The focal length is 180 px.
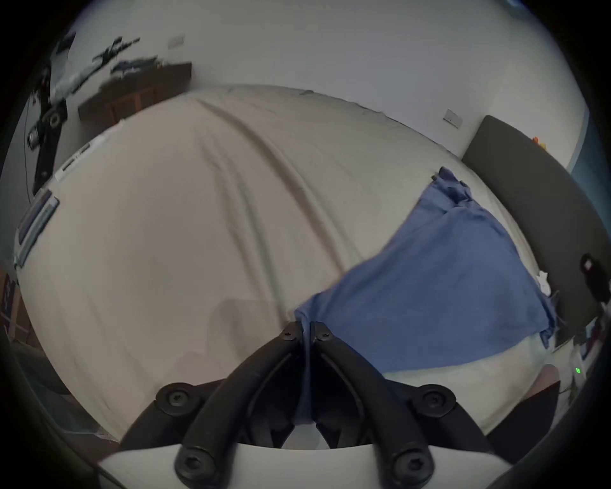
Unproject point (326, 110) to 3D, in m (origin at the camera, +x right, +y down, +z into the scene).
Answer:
(0.074, -0.496, 0.547)

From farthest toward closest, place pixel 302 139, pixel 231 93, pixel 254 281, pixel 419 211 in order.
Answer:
1. pixel 231 93
2. pixel 302 139
3. pixel 419 211
4. pixel 254 281

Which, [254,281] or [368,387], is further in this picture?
[254,281]

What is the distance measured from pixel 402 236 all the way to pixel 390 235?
0.059ft

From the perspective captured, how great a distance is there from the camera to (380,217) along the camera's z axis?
7.96 inches

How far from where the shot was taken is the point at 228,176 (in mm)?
187

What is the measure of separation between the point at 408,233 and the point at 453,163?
1.016 metres

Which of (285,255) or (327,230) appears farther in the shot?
(327,230)

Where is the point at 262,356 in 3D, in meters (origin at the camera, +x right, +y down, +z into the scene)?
(-0.020, 0.050, 0.071)

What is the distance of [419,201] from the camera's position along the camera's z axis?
0.254 m

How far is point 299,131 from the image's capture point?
0.325 m

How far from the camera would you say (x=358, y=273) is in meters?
0.149

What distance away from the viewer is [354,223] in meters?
0.183

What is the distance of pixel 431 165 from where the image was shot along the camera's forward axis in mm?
470

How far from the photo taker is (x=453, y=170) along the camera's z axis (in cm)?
59.6

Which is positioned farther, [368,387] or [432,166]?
[432,166]

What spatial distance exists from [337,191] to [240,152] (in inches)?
5.73

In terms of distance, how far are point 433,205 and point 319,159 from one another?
0.206 m

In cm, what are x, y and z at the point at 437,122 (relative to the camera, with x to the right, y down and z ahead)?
(98.0, -92.0, 90.4)

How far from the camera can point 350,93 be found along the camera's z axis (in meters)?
0.908

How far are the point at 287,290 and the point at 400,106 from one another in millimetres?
1432

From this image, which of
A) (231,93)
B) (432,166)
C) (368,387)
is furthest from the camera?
(231,93)

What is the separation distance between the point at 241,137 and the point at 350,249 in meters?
0.257
